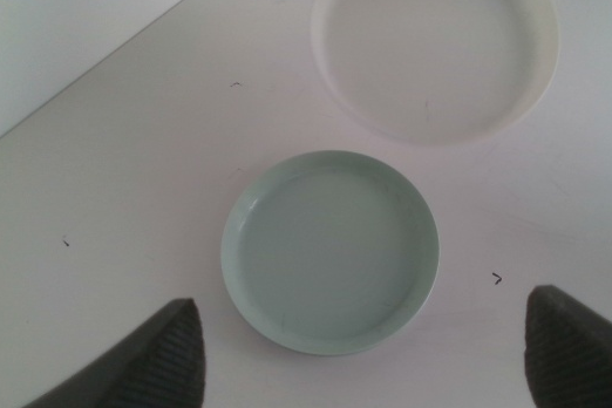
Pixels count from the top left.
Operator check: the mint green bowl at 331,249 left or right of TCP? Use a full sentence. Measured against the claw, the mint green bowl at 331,249 lies left.
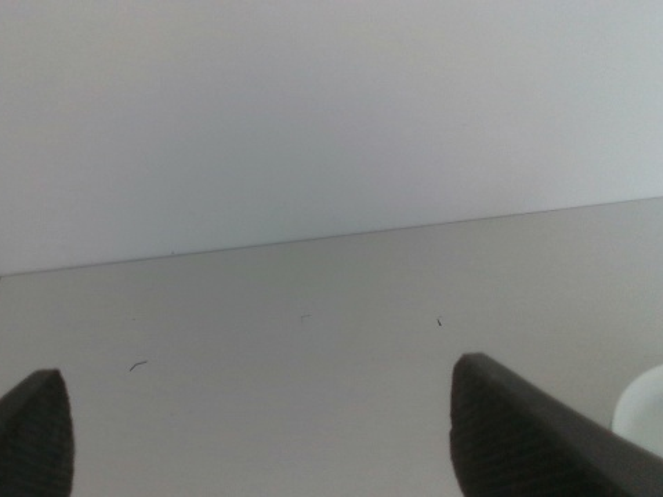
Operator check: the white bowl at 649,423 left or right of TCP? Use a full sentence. Measured against the claw, the white bowl at 649,423 lies right.
